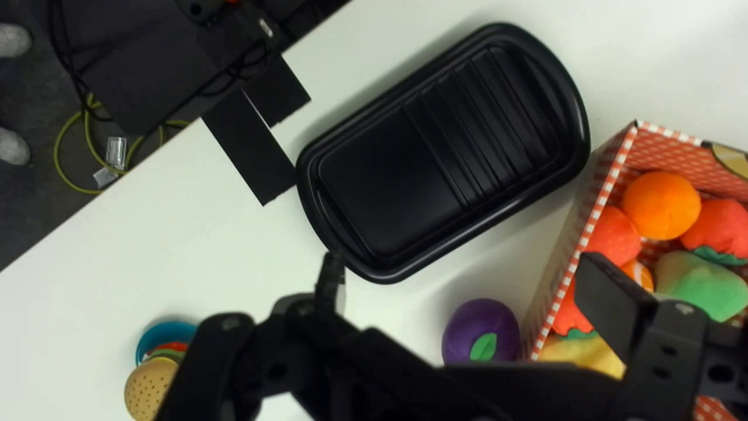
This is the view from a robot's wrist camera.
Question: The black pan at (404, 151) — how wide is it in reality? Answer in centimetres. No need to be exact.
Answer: 16 cm.

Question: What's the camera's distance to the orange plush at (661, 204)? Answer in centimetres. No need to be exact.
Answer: 34 cm.

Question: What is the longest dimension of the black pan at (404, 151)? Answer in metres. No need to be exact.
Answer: 0.26 m.

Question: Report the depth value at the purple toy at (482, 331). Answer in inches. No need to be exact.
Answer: 15 in.

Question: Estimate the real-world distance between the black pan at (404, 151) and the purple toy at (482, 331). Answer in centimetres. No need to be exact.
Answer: 18 cm.

